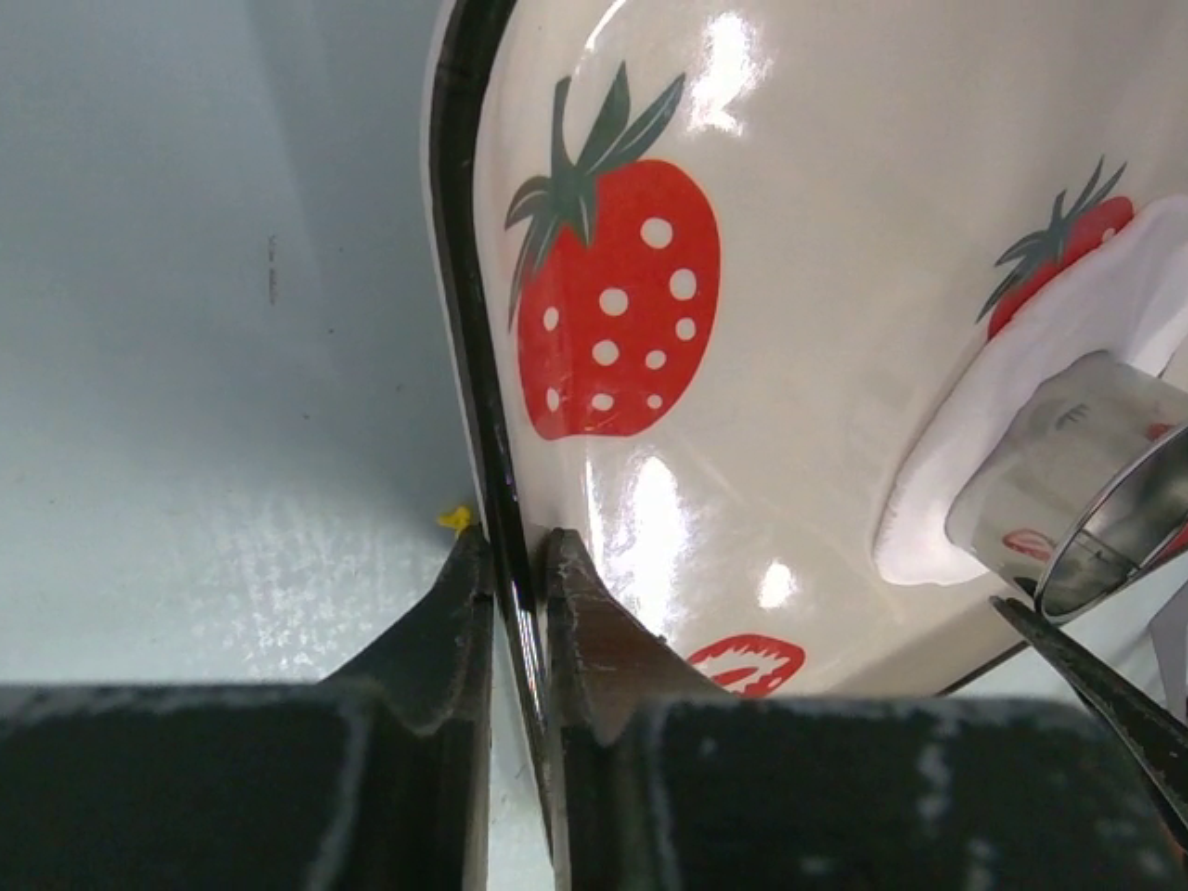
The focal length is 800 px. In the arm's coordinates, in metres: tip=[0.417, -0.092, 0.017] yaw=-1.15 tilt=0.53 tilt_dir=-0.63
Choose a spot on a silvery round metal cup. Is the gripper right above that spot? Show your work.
Silvery round metal cup: at (1099, 474)
Going straight down, the gripper lands at: (513, 532)
Gap right in the image ~ 0.143 m
Gap up in the image ~ -0.016 m (as if seen from straight overhead; perspective puts the point's pixel above the landing spot)
Image right, in the arm's axes = (cos(yaw), sin(yaw)) = (cos(-1.15), sin(-1.15)) = (0.408, -0.913)
Image up, in the arm's axes = (-sin(yaw), cos(yaw)) = (0.913, 0.408)
Move = gap right * image right + gap up * image up = 0.143 * (0.408, -0.913) + (-0.016) * (0.913, 0.408) = (0.044, -0.137) m
New position = tip + move = (0.417, -0.092) + (0.044, -0.137) = (0.461, -0.229) m
Distance to move = sqrt(0.044**2 + (-0.137)**2) = 0.144 m
Lined up (within 0.02 m)? 0.144 >= 0.02, so no
